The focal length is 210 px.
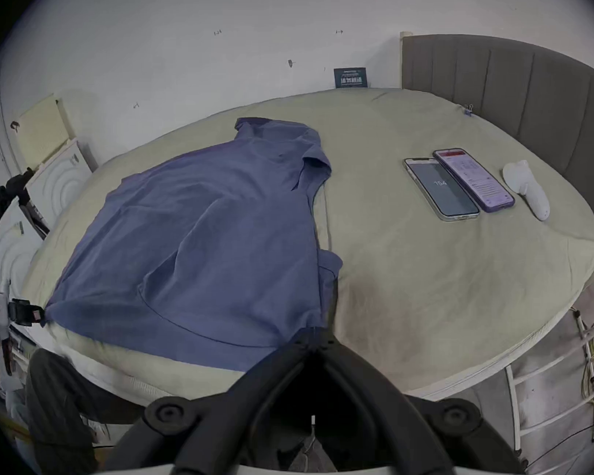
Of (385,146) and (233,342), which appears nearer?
(233,342)

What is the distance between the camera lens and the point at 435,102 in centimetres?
48.4

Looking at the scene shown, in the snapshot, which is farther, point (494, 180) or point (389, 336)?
point (494, 180)

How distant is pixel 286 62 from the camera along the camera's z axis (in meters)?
0.823

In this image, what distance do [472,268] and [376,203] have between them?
0.464ft

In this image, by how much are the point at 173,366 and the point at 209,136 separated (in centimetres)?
65.0

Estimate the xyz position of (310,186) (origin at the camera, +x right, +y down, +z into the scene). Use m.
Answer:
(0.018, -0.073, 0.290)

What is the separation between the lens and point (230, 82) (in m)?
0.877

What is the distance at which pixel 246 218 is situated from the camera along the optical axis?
0.248 m

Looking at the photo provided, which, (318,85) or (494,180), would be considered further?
(318,85)

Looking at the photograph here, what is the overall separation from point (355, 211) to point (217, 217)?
0.170 meters

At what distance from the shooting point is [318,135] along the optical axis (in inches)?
15.27

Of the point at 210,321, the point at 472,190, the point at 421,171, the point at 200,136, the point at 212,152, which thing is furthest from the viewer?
the point at 200,136

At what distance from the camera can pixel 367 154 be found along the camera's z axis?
332 mm

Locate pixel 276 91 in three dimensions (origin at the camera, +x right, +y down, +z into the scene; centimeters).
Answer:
(-12.4, -77.9, 93.3)

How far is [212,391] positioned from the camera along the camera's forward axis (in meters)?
0.139

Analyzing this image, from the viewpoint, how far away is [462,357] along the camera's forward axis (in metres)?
0.116

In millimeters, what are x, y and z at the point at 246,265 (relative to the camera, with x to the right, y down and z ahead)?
(-53, 29, 210)

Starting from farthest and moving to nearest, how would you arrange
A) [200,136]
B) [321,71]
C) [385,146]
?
[321,71]
[200,136]
[385,146]

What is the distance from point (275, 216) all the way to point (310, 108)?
53.3 centimetres

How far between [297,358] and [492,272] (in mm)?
220

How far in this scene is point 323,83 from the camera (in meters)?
0.906

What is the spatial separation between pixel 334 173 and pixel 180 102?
3.832 feet
